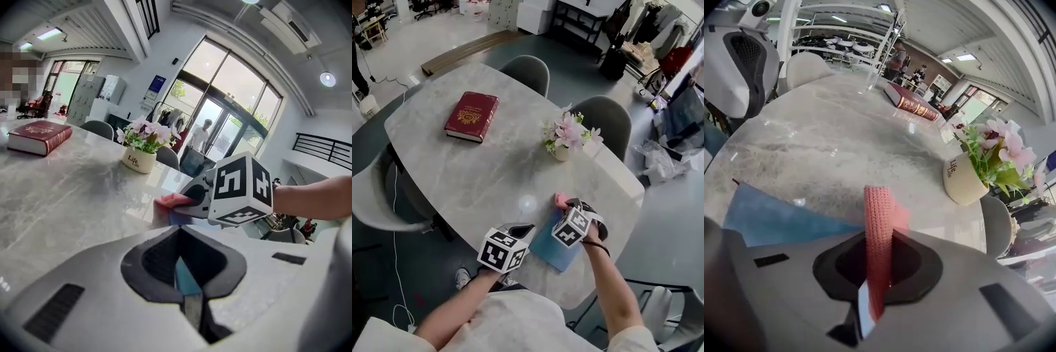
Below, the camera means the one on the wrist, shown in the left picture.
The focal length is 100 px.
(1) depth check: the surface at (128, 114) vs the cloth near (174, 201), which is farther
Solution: the surface at (128, 114)
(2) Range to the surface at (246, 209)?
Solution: ~0.10 m
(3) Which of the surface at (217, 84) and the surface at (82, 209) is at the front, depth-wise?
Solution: the surface at (82, 209)
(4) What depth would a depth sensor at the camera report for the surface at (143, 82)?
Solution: ~2.14 m
